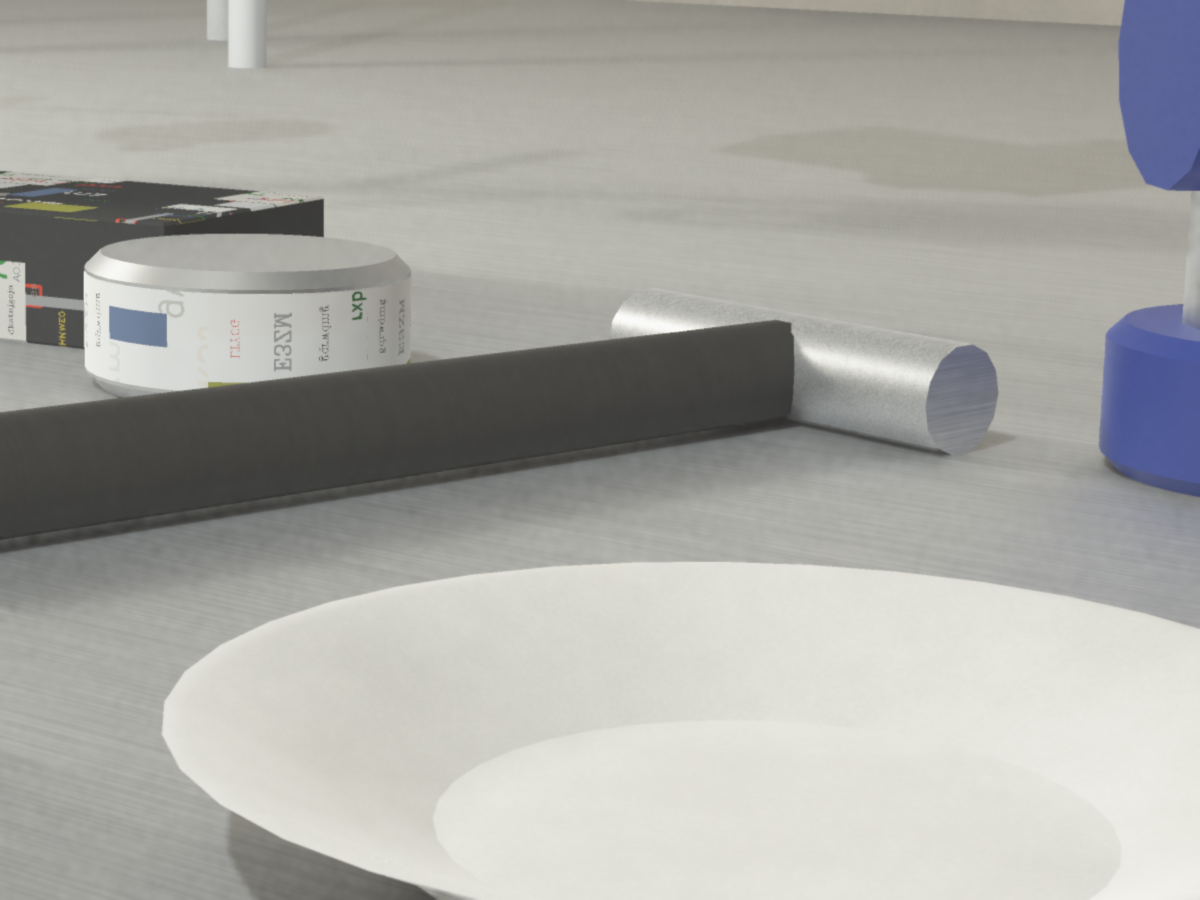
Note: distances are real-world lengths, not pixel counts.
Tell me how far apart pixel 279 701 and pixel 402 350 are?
0.328m

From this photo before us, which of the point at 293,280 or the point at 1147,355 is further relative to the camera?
the point at 293,280

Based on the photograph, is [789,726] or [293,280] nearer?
[789,726]

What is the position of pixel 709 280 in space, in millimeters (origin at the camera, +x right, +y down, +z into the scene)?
(38, -59, 934)

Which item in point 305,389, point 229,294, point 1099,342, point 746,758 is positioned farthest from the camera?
point 1099,342

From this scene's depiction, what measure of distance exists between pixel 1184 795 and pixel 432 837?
10.4 cm

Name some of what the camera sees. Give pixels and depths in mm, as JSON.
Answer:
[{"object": "can", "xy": [241, 310], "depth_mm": 667}]

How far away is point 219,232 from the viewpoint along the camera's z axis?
30.19 inches

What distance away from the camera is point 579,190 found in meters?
1.214

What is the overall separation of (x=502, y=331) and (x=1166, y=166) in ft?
0.845

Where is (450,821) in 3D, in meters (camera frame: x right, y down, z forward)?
(-0.020, 0.051, 0.367)

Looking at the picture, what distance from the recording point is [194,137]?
4.667ft

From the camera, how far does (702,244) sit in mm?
1033

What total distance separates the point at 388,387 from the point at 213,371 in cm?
10.0

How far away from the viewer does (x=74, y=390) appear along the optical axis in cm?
69.7

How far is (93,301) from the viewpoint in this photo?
2.258ft

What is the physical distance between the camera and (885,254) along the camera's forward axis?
1018mm

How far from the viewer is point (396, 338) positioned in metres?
0.697
